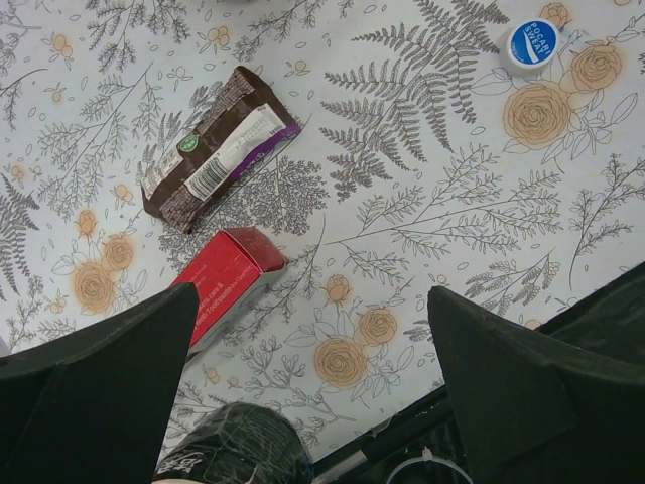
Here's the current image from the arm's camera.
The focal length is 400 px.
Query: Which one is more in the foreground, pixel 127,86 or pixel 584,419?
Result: It looks like pixel 584,419 is nearer.
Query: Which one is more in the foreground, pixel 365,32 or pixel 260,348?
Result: It looks like pixel 365,32 is nearer.
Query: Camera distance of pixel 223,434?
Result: 10.6 in or so.
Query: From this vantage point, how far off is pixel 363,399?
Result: 11.6 in or so.
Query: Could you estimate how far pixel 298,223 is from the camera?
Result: Depth: 11.4 in.
